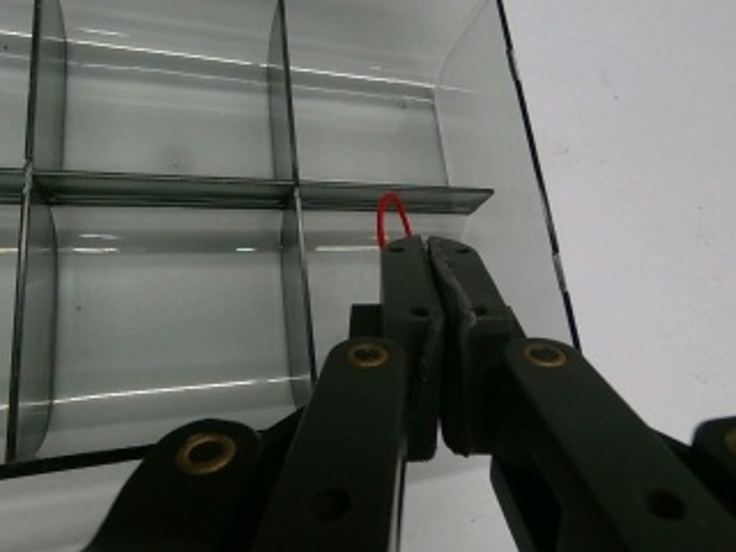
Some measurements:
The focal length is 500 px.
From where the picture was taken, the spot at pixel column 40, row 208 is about 12 cm away.
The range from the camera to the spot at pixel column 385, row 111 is 18 cm.
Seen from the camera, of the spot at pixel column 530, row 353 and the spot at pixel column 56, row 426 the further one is the spot at pixel column 56, row 426.
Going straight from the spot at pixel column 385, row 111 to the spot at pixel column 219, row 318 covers 9 cm.
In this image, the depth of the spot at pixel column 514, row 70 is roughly 14 cm.
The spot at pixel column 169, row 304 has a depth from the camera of 14 cm.
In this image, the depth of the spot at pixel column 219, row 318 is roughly 14 cm.
